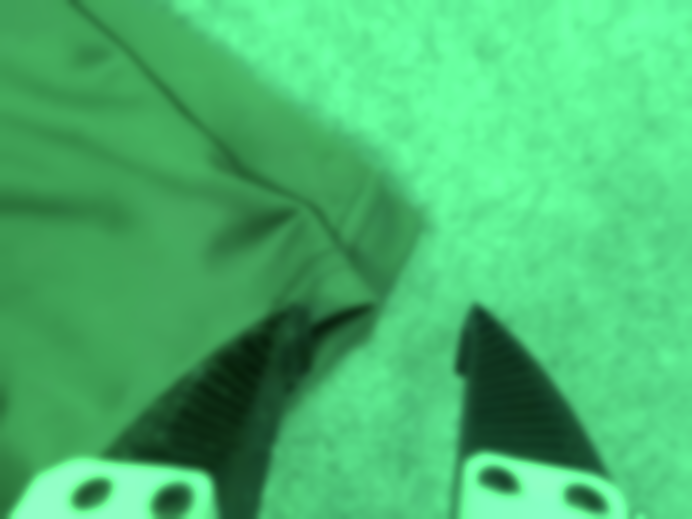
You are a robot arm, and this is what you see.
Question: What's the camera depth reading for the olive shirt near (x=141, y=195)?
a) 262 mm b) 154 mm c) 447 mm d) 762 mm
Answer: b)

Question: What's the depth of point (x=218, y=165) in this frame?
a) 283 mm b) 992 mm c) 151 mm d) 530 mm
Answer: c)

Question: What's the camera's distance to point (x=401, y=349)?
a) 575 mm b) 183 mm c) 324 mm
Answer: b)

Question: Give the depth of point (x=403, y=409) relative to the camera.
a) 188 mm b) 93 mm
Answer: a)

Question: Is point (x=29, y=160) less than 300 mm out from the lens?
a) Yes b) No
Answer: a)

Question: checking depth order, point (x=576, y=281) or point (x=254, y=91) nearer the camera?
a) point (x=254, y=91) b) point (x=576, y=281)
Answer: a)

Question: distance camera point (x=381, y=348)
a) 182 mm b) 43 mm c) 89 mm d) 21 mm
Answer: a)

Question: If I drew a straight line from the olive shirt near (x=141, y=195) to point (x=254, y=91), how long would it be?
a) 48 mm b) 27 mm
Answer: a)

